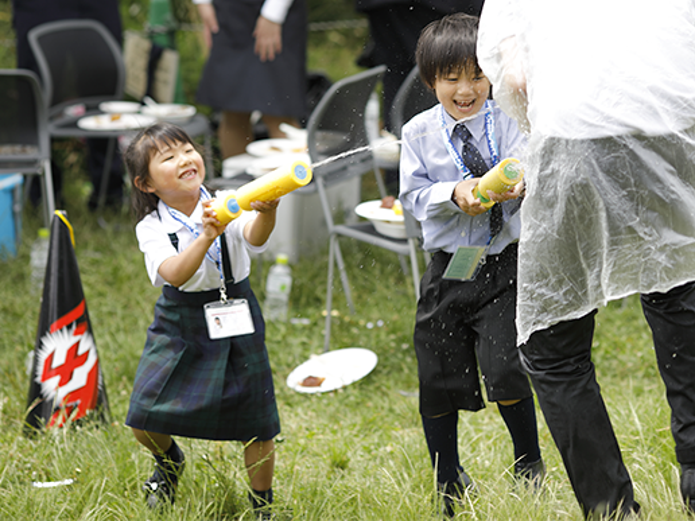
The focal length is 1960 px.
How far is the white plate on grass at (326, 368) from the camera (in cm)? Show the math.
Endpoints: (286, 380), (377, 360)
Real size ≈ 34.8 cm
Size in the image = √((377 - 286)² + (380 - 360)²) = 93 px
Distance = focal length · real size / size in the image = 1960 · 34.8 / 93 = 733.4 cm
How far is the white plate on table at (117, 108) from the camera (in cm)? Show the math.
Endpoints: (98, 107), (141, 107)
Real size ≈ 22.7 cm
Size in the image = 141 - 98 = 43 px
Distance = focal length · real size / size in the image = 1960 · 22.7 / 43 = 1034.7 cm
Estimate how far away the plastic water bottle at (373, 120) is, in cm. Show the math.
Endpoints: (372, 92), (372, 142)
Real size ≈ 23.6 cm
Size in the image = 142 - 92 = 50 px
Distance = focal length · real size / size in the image = 1960 · 23.6 / 50 = 925.1 cm
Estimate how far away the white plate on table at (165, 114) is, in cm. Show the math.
Endpoints: (141, 110), (195, 114)
Real size ≈ 28.8 cm
Size in the image = √((195 - 141)² + (114 - 110)²) = 54 px
Distance = focal length · real size / size in the image = 1960 · 28.8 / 54 = 1045.3 cm
